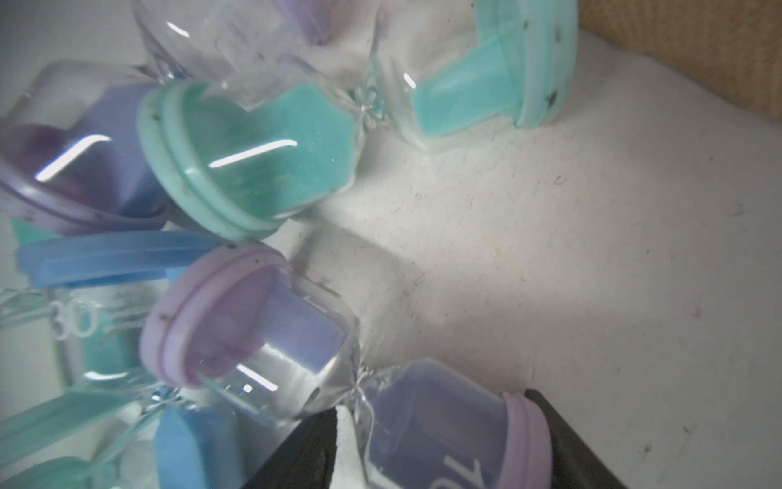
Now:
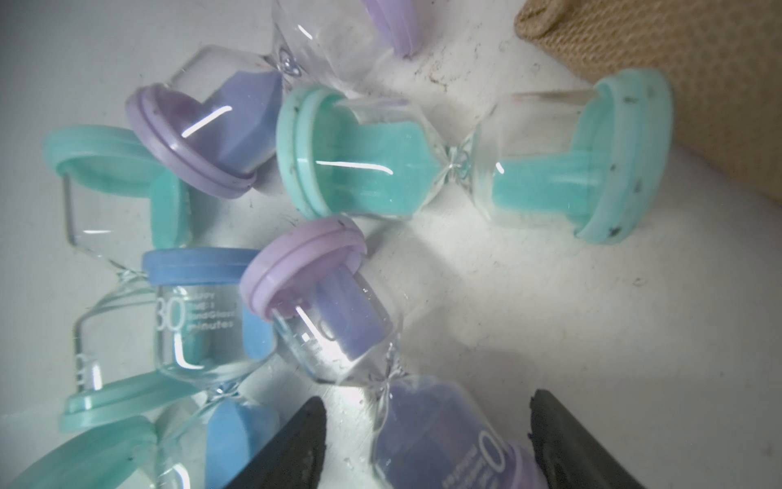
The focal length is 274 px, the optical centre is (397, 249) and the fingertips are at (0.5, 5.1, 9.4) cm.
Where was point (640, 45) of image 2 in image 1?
out of view
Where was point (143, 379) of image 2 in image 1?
[50, 405]
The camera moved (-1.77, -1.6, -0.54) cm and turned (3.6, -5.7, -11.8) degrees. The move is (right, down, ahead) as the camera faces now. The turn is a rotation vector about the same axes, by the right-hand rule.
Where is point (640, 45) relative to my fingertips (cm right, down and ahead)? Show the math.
Match in image 1: out of view, so can't triangulate
Depth ≈ 8.1 cm
Right of the camera ≈ 7.2 cm
Down from the camera ≈ -5.6 cm
Offset = (right, down, depth) - fingertips = (7.2, -5.6, 8.1) - (0.5, 5.1, 9.4) = (6.7, -10.7, -1.3) cm
Between the fingers? no
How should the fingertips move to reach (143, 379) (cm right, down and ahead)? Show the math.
Match in image 1: (50, 405)
Lens distortion: small
With the camera's turn undone = (50, 405) rotated by (-3.6, 5.7, 11.8) degrees = (82, 343)
Parallax in x = 82 - 143 = -61 px
Pixels from centre = 82 - 397 = -315 px
Depth = (focal length × move right - pixels from centre × move ahead) / parallax = (274 × (-1.77) - (-315) × (-0.54)) / (-61) = (-484.98 - 170.1) / (-61) = -655.08 / (-61) = 10.7 cm
Right of the camera ≈ -10.0 cm
Down from the camera ≈ 4.7 cm
Offset = (right, down, depth) - fingertips = (-10.0, 4.7, 10.7) - (0.5, 5.1, 9.4) = (-10.5, -0.4, 1.3) cm
Between the fingers? no
